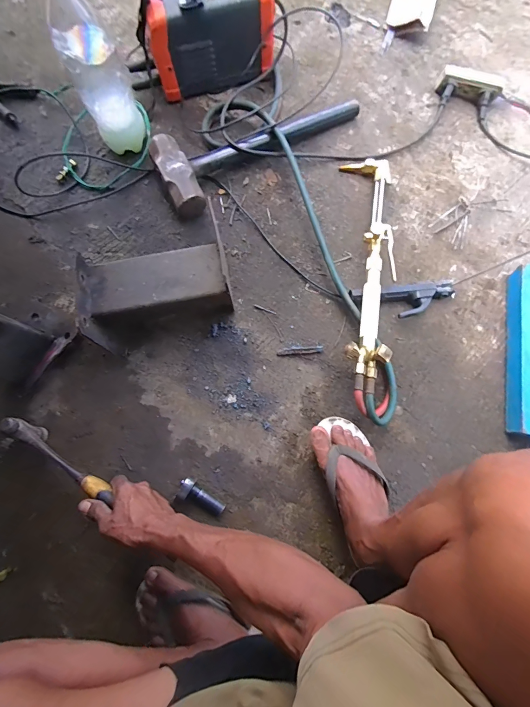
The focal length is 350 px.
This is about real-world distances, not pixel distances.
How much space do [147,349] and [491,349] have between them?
62.8 centimetres

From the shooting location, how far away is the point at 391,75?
776mm

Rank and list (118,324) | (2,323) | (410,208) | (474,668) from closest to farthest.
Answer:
(474,668), (2,323), (118,324), (410,208)

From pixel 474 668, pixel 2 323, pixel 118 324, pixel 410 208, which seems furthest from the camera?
pixel 410 208

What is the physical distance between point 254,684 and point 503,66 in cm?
122.4

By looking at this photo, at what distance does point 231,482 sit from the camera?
1.958 ft

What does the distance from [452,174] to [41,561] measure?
1.031 metres

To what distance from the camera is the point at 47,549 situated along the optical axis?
22.37 inches

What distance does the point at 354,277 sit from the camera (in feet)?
2.212

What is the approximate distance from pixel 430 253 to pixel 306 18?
627 millimetres

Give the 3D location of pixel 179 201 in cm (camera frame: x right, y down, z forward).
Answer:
(-16.0, -28.5, 65.7)

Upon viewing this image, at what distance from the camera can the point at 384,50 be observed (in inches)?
31.12

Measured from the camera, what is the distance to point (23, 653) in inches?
12.70

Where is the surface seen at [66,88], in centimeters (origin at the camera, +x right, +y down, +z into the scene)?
(-41.1, -54.6, 72.2)

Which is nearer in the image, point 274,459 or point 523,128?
point 274,459

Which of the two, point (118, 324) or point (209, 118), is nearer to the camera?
point (118, 324)

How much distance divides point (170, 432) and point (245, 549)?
295 mm

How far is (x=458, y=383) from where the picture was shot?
621mm

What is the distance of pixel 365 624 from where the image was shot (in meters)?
0.226

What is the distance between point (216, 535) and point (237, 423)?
0.235 meters

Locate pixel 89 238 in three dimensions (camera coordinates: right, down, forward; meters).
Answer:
(-0.348, -0.229, 0.695)

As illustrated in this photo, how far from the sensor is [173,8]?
611 millimetres
